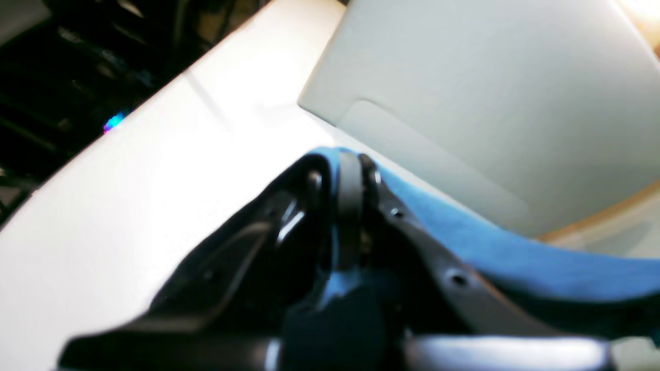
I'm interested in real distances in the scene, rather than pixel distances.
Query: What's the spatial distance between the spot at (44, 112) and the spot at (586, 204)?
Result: approx. 125.8 cm
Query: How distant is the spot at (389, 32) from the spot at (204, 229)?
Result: approx. 44.1 cm
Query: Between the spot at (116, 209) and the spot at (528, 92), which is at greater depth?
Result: the spot at (528, 92)
